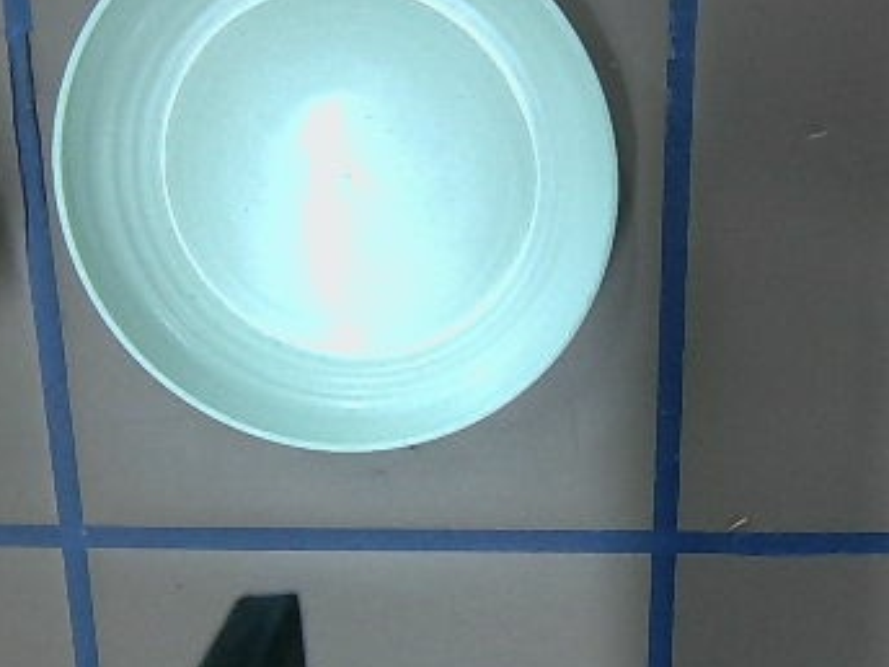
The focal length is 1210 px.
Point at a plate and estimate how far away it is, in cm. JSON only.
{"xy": [337, 143], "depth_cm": 43.9}
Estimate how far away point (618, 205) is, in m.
0.450
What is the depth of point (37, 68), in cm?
43.7
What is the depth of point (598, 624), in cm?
50.0
